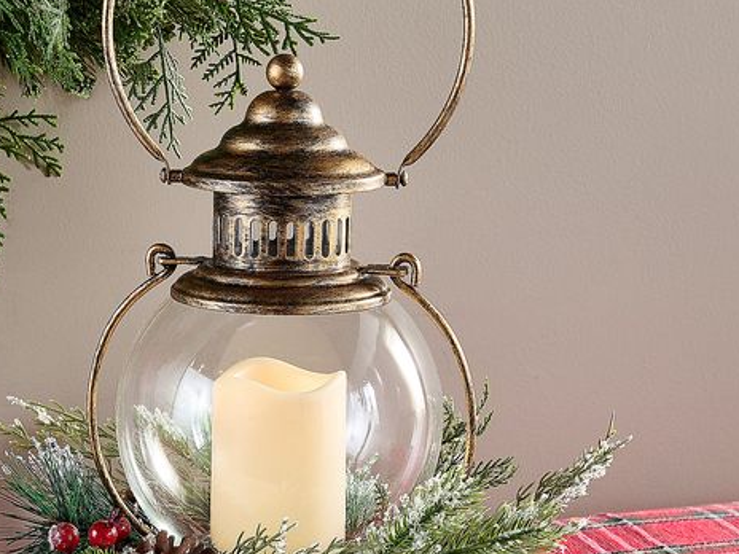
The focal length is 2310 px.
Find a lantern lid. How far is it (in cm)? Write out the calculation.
Location: (284, 147)
Edges: (199, 155), (383, 172)
Span in pixels = sqrt((383 - 199)^2 + (172 - 155)^2) = 185 px
Actual span: about 9.6 cm
Depth = focal length * actual span / span in pixels = 2310 * 9.6 / 185 = 119.9 cm
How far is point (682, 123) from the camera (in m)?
1.584
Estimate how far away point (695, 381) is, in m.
1.623
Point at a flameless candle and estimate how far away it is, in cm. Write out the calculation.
Location: (277, 452)
Edges: (279, 360), (287, 550)
Span in pixels = sqrt((287 - 279)^2 + (550 - 360)^2) = 190 px
Actual span: about 9.9 cm
Depth = focal length * actual span / span in pixels = 2310 * 9.9 / 190 = 120.4 cm
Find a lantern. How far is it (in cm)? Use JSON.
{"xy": [274, 316], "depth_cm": 120.8}
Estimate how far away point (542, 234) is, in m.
1.563
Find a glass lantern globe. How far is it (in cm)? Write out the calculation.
Location: (297, 344)
Edges: (118, 417), (440, 386)
Span in pixels = sqrt((440 - 118)^2 + (417 - 386)^2) = 323 px
Actual span: about 17.2 cm
Depth = focal length * actual span / span in pixels = 2310 * 17.2 / 323 = 123.0 cm
